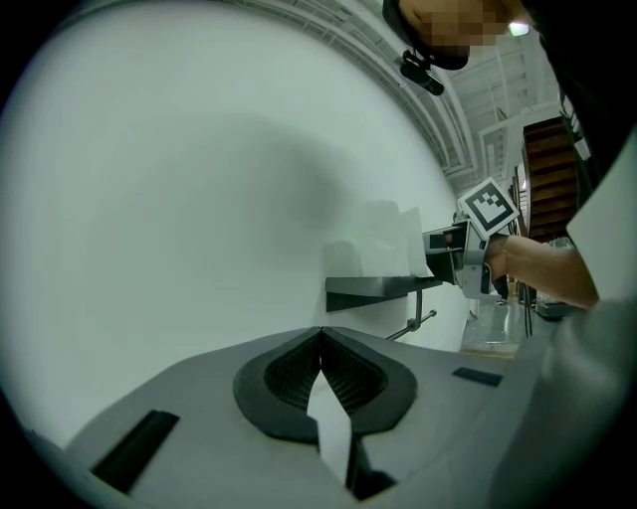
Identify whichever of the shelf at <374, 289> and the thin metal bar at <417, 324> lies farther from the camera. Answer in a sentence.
Between the shelf at <374, 289> and the thin metal bar at <417, 324>, the one lying at greater depth is the thin metal bar.
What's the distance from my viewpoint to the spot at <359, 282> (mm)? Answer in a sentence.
From the lens, the spot at <359, 282> is about 158 millimetres away.
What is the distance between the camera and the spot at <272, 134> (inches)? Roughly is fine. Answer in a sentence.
The spot at <272, 134> lies at roughly 7 inches from the camera.
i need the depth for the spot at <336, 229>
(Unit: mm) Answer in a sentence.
In camera coordinates, the spot at <336, 229> has a depth of 236 millimetres.
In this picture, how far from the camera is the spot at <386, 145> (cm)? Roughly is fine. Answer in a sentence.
In this image, the depth of the spot at <386, 145> is roughly 44 centimetres.
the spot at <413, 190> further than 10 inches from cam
yep
